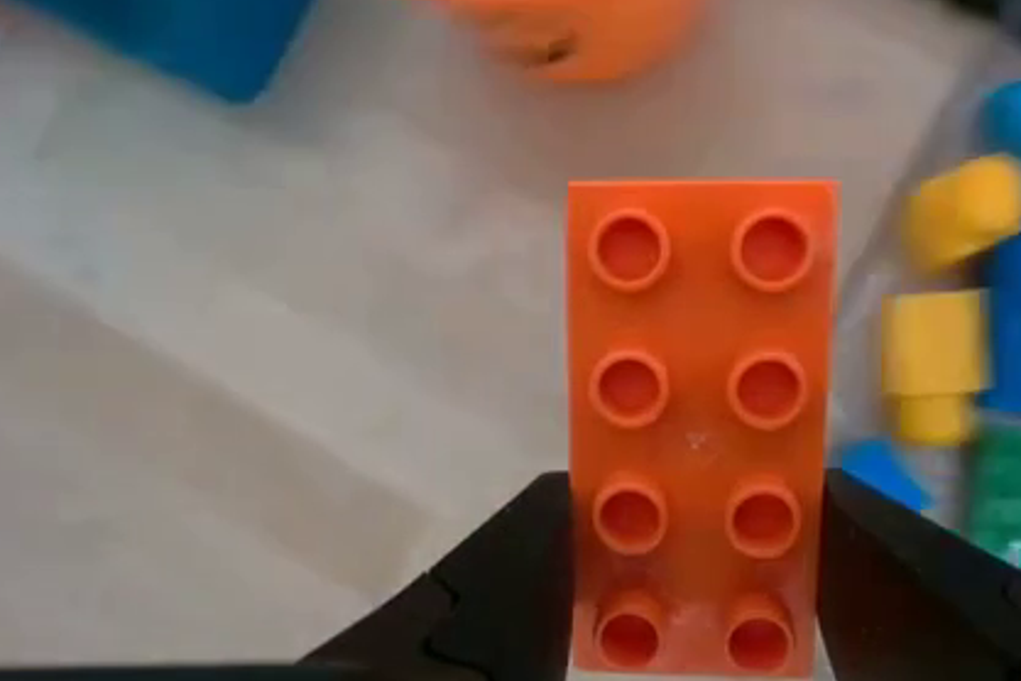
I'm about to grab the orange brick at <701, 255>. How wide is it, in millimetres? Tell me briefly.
About 30mm, judging by the image.
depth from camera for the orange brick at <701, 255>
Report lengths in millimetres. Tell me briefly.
It's 91mm away.
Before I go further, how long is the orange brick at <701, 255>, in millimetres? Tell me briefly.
close to 61mm
